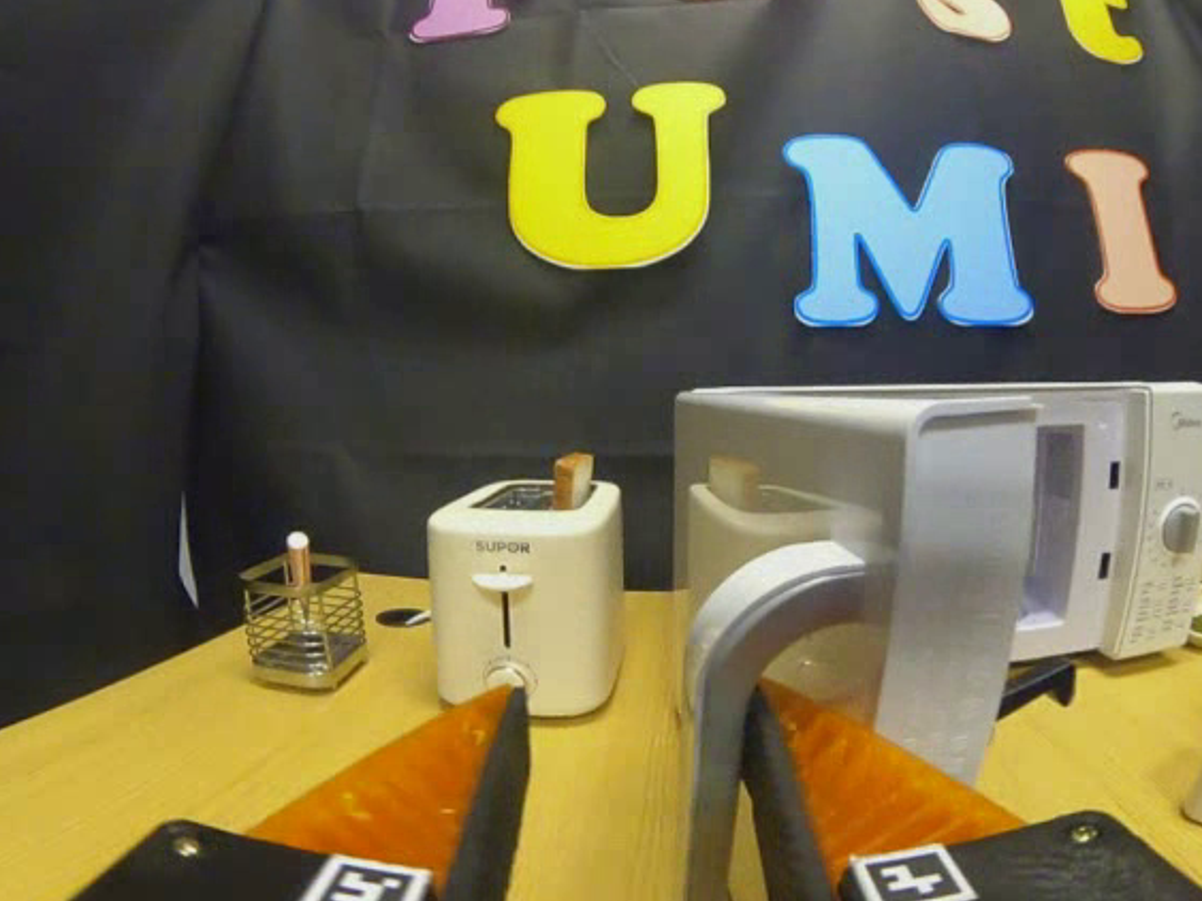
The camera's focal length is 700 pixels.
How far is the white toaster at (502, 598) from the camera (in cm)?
45.8
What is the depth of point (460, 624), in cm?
42.8
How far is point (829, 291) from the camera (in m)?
0.852
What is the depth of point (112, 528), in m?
0.688
